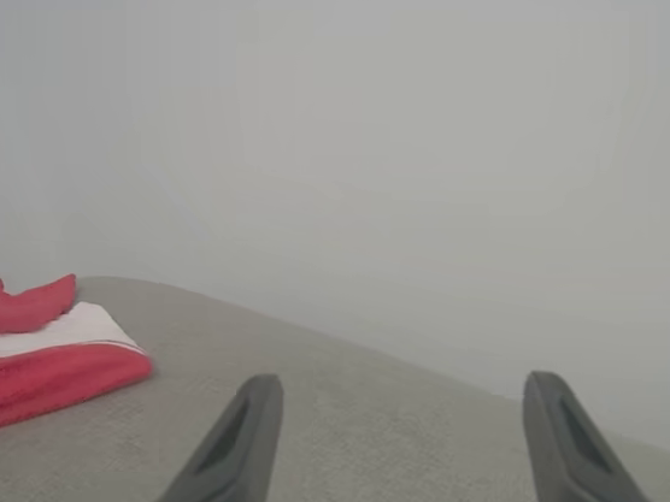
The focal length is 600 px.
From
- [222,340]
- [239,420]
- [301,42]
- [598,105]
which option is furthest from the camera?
[301,42]

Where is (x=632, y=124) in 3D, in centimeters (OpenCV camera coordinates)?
(20.6, -8.8, 40.1)

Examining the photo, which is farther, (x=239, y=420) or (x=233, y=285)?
(x=233, y=285)

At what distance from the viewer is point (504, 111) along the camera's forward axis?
45.4 centimetres

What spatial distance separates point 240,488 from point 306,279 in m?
0.573

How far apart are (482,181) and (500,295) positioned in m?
0.103

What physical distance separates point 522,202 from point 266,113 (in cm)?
27.5

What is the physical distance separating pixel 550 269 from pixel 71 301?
0.418 m

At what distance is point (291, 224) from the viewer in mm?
643

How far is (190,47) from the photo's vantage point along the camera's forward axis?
2.118 feet

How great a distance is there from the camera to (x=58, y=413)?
0.399m

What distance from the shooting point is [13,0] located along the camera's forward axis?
826 mm

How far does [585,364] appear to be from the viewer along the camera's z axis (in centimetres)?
48.2

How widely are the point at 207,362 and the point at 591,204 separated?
309 mm

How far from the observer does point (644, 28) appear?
1.239ft

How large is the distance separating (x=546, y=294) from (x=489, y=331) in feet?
0.228

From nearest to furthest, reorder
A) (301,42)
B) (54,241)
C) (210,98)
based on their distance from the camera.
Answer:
(301,42)
(210,98)
(54,241)

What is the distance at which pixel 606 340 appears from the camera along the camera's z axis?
18.30 inches

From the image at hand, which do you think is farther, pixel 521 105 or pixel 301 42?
pixel 301 42

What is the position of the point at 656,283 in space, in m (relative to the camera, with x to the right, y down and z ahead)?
(0.240, 0.024, 0.425)

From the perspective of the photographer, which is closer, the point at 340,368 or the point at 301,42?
the point at 340,368

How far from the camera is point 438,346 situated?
0.573 meters

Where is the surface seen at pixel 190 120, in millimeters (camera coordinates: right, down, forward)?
(-158, -143, 688)
